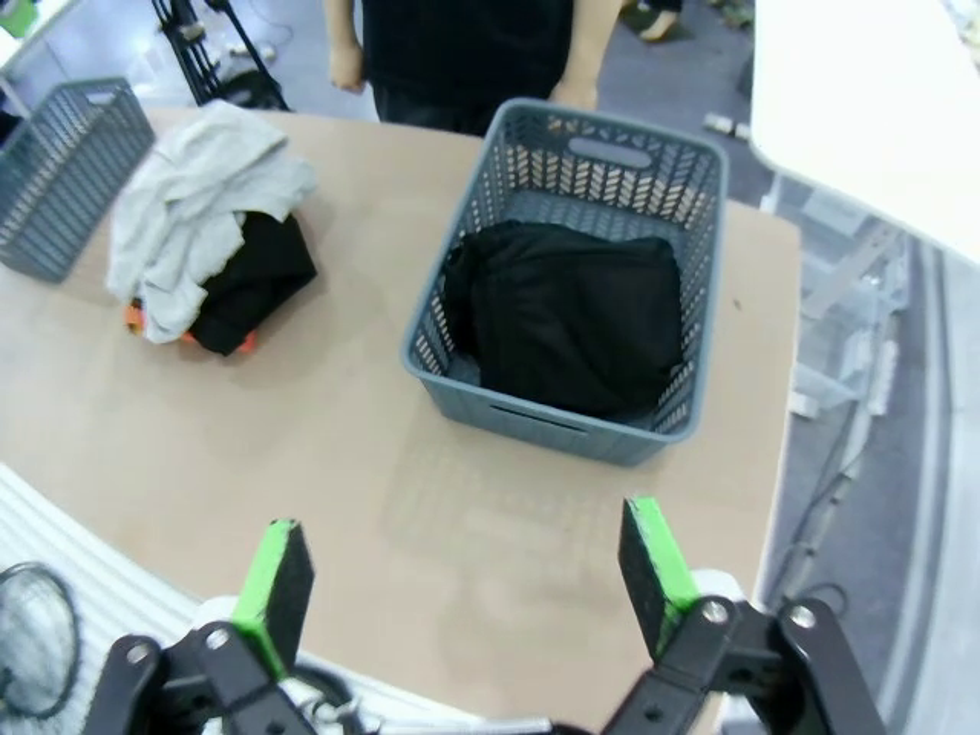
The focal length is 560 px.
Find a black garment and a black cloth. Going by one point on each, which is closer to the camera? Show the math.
Black garment: at (444, 52), depth ≈ 71.7 cm
Black cloth: at (567, 314), depth ≈ 42.9 cm
Depths: 42.9 < 71.7
Closer to the camera: black cloth
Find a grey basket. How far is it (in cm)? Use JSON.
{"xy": [597, 175], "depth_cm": 55.6}
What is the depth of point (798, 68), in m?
0.721
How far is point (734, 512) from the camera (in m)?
0.469
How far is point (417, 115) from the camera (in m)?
0.836
